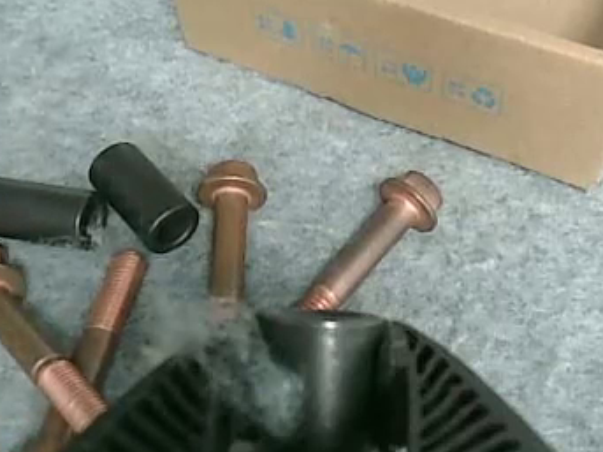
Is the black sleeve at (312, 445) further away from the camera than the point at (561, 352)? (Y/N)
N
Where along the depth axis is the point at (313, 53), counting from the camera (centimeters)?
25.4 centimeters
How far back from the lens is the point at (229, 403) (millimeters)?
112 millimeters
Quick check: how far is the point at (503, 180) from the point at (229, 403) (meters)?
0.158 meters
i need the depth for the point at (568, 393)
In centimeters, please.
20.4 centimeters
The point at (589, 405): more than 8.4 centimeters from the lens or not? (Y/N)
Y
